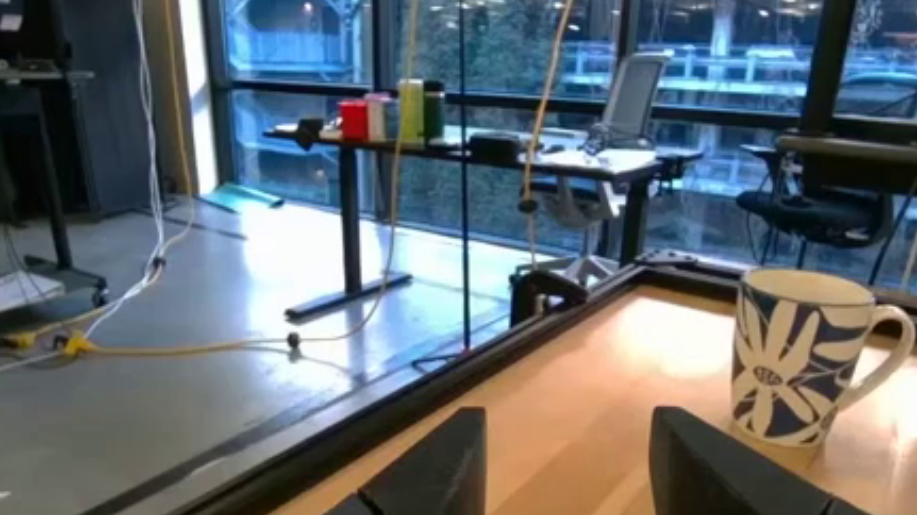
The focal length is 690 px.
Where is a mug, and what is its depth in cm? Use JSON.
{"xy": [809, 313], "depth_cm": 43.5}
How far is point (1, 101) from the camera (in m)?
2.909
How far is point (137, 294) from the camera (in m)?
3.046
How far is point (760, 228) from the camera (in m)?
3.130
